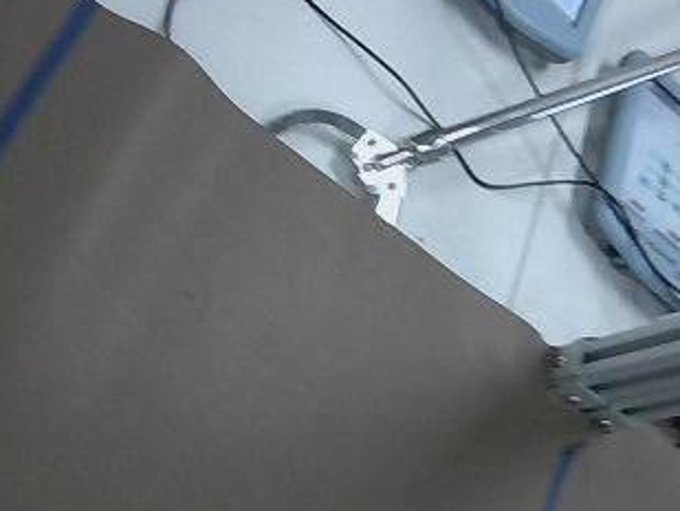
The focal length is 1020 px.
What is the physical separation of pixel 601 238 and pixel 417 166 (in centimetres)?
21.9

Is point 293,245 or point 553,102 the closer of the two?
point 293,245

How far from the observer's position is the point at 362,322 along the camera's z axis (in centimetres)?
57.5

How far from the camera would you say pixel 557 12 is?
914mm

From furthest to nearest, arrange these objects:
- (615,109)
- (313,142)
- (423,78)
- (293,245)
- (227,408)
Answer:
(615,109) → (423,78) → (313,142) → (293,245) → (227,408)

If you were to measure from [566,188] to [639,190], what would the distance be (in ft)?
0.23

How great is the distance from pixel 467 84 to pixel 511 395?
1.049 ft

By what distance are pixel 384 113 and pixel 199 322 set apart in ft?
1.08

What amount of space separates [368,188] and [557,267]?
0.21 metres

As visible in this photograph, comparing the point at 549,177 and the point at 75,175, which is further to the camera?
the point at 549,177

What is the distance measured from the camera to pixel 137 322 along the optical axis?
1.611ft

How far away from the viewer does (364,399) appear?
56.2 cm

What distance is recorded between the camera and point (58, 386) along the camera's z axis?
0.46 metres

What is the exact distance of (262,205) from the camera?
0.56 meters

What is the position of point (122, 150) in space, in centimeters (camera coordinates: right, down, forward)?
(-10.8, -5.2, 51.1)

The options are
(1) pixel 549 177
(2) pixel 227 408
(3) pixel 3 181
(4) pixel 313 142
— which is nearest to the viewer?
(3) pixel 3 181

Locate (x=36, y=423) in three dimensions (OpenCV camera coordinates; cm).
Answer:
(-13.4, 7.4, 44.7)

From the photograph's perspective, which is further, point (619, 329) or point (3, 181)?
point (619, 329)

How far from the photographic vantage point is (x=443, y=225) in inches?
31.22

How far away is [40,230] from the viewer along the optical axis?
47.5 cm

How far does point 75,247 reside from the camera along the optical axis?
48.3 centimetres

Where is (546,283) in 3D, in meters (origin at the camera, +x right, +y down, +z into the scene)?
(0.171, 0.023, 0.847)
